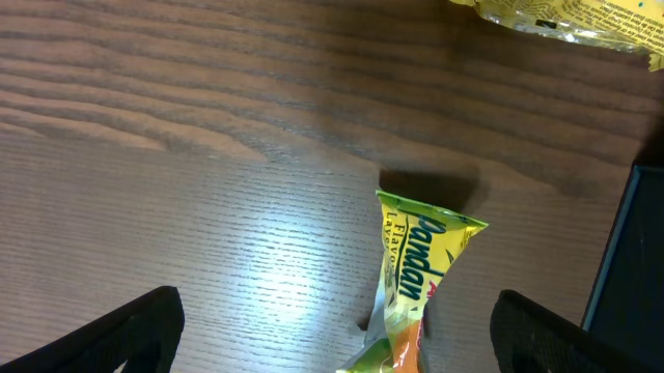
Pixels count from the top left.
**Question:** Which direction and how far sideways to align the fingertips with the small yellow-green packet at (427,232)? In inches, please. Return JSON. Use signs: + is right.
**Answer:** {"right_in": 1.8}

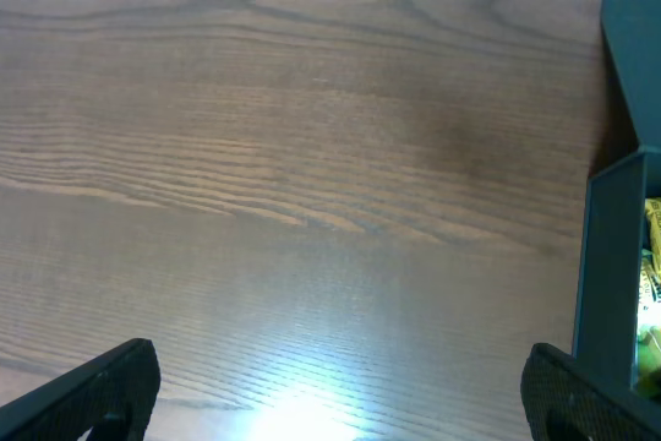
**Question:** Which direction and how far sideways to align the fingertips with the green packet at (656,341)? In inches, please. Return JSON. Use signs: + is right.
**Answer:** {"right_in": 9.8}

